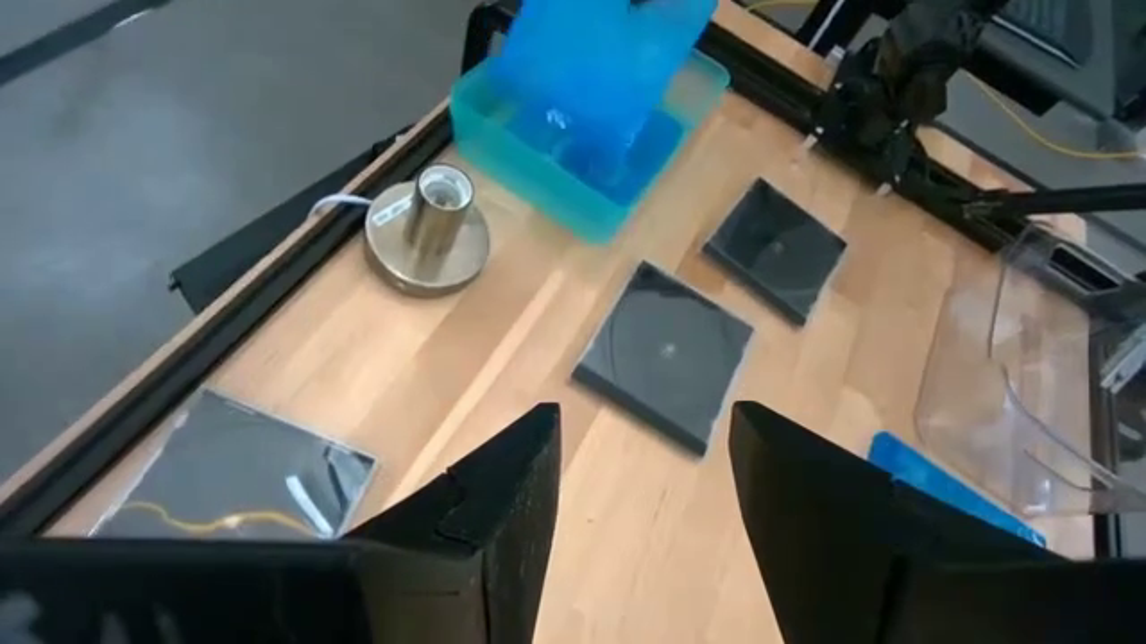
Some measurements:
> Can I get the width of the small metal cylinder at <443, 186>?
About 3.8cm.
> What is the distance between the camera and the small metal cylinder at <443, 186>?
Roughly 42.0cm.
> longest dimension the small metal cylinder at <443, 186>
Best guess, 7.0cm.
